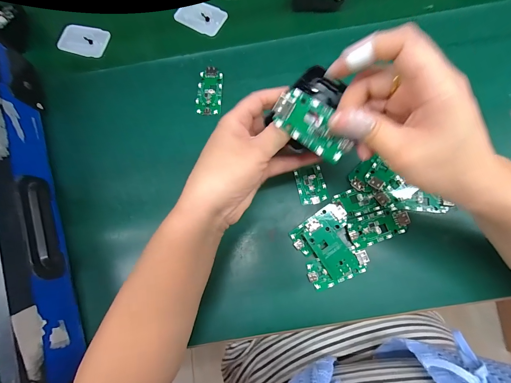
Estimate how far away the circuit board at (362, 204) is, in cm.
28.7
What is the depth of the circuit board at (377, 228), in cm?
27.6
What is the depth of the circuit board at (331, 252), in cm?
27.3
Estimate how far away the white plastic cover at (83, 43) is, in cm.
36.5
